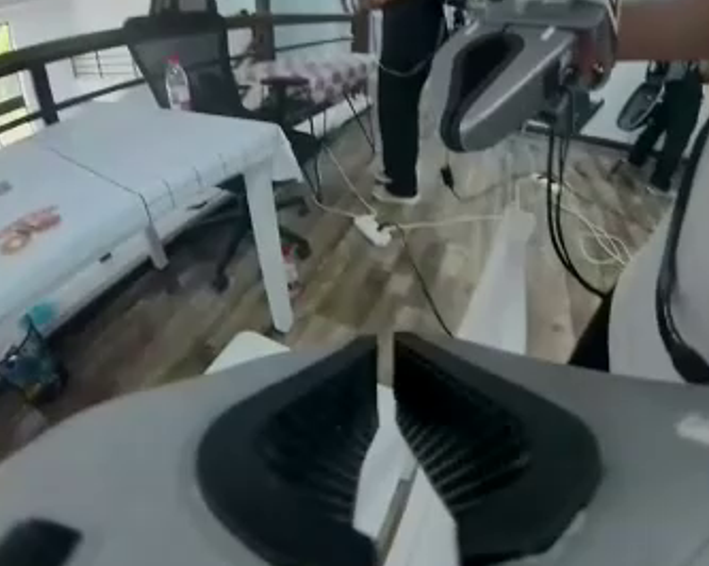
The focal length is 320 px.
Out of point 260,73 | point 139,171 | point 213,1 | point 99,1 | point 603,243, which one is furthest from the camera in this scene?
point 99,1

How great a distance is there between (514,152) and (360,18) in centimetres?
200.2

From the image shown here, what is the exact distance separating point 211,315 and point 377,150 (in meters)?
1.75

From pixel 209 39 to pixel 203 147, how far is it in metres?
0.95

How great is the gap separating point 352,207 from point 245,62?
1.06 metres

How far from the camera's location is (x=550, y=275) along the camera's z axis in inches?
54.73

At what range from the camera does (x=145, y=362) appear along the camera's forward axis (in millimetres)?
1123

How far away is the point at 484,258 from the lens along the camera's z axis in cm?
149.7

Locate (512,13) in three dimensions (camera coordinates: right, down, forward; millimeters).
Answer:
(109, -176, 152)

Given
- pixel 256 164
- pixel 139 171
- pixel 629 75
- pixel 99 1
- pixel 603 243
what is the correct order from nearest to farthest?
1. pixel 139 171
2. pixel 256 164
3. pixel 603 243
4. pixel 629 75
5. pixel 99 1

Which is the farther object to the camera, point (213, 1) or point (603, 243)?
point (603, 243)

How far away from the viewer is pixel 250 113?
4.355 ft

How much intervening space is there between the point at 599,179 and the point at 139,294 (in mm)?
3023

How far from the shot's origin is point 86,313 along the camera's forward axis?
1217 millimetres

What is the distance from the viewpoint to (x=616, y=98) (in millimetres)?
2075

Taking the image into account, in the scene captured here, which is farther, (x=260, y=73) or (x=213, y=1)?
(x=260, y=73)

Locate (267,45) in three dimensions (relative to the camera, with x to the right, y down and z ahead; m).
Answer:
(-0.587, -1.447, 1.622)

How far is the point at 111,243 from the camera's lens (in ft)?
1.50

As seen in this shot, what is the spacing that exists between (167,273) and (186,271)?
94 mm

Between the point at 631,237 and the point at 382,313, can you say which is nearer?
the point at 382,313

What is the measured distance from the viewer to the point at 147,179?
51.2cm

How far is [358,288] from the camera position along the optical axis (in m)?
1.39

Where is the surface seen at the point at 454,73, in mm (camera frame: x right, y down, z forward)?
(67, -135, 174)
